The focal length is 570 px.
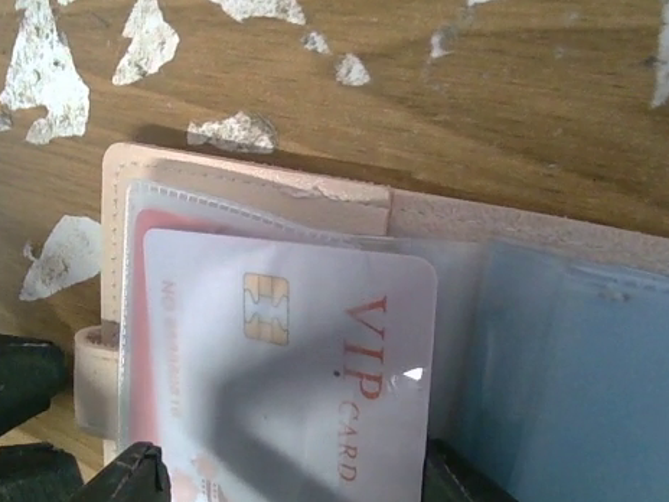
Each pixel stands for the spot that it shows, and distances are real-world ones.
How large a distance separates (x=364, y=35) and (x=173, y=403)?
7.4 cm

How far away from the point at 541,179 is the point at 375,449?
0.160ft

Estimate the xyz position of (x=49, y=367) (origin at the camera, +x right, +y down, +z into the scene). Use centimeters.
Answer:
(-6.9, 2.8, 13.0)

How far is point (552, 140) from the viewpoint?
0.084 meters

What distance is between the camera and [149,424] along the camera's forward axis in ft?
0.362

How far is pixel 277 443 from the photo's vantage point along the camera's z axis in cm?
9.7

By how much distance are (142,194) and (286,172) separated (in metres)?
0.029

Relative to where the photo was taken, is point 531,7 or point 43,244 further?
point 43,244

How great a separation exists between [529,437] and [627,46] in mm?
57

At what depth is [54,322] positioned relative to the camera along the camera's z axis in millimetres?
134

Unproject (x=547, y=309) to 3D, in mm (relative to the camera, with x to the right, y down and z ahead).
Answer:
(31, 9, 84)

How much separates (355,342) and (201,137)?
5.0cm

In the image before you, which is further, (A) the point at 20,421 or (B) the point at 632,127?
(A) the point at 20,421

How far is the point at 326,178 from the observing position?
0.318ft

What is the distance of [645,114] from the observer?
7.9 centimetres

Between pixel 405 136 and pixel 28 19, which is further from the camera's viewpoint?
pixel 28 19

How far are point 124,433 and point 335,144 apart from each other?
0.244 ft

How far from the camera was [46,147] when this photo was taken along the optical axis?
4.91 inches

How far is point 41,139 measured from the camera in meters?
0.125

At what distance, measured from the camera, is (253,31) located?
10.0 centimetres

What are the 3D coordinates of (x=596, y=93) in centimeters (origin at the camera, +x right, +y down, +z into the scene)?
(3.6, -2.1, 8.1)
